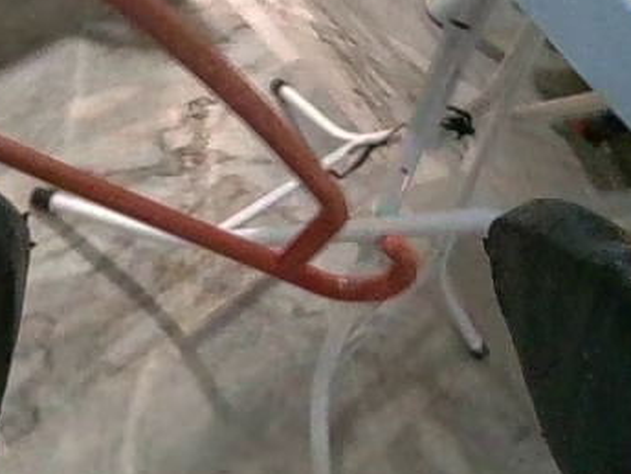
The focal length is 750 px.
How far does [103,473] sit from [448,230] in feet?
1.593

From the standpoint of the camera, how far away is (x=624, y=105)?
40.8 cm

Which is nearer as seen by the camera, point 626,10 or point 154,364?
point 626,10

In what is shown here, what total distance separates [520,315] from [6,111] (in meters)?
1.030

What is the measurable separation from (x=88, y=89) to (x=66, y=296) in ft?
1.168

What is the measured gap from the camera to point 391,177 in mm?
769

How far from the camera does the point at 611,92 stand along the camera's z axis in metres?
0.409

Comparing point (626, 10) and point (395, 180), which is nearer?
point (626, 10)

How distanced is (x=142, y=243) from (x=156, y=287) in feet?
0.227

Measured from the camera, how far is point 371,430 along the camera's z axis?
1.126 m

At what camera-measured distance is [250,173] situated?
1.231 meters

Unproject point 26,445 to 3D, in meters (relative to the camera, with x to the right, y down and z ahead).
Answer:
(-0.329, 0.238, 0.823)

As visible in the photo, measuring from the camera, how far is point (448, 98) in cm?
73.2

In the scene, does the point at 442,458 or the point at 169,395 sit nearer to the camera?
the point at 169,395

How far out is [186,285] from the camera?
1.054 m

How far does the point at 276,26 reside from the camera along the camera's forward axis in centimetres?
145.8

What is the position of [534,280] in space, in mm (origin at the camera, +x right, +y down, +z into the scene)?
(26, 5, 95)

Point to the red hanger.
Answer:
(154, 61)
